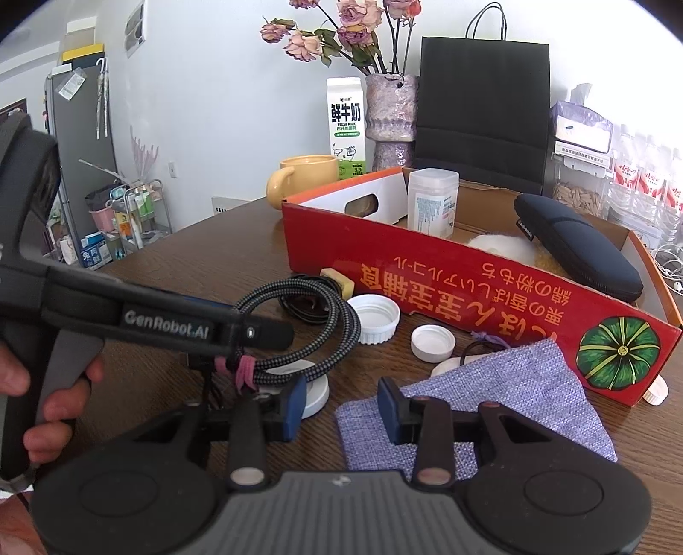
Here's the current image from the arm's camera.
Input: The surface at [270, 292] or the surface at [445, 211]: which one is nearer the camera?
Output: surface at [270, 292]
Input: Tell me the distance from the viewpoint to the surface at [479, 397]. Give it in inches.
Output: 6.1
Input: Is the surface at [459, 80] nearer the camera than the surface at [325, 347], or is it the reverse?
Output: surface at [325, 347]
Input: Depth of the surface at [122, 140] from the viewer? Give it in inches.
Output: 66.5
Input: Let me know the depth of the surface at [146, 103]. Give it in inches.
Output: 50.1
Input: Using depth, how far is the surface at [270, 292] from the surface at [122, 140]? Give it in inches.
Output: 97.8
